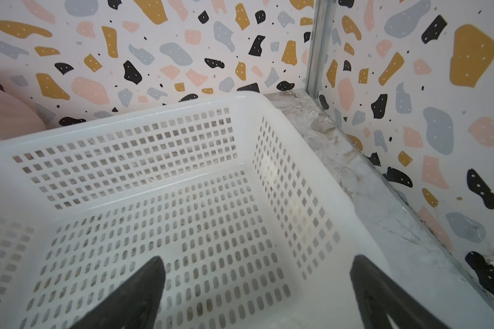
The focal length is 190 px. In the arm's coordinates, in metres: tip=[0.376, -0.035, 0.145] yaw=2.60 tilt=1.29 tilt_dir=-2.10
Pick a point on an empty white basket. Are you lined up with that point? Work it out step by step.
Empty white basket: at (286, 125)
Spot straight below the gripper: (264, 319)
Error right in the picture ≈ 0.026 m
Error up in the picture ≈ 0.138 m
Picture right, in the arm's axes = (cos(yaw), sin(yaw)) = (cos(2.60), sin(2.60)) = (-0.857, 0.516)
Picture up, in the arm's axes = (-sin(yaw), cos(yaw)) = (-0.516, -0.857)
Move = error right × picture right + error up × picture up = 0.026 × (-0.857, 0.516) + 0.138 × (-0.516, -0.857) = (-0.093, -0.105) m
Target = tip + move = (0.376, -0.035) + (-0.093, -0.105) = (0.283, -0.140) m
Length of the move = √((-0.093)² + (-0.105)²) = 0.140 m
Lined up (within 0.02 m)? 0.140 ≥ 0.02, so no
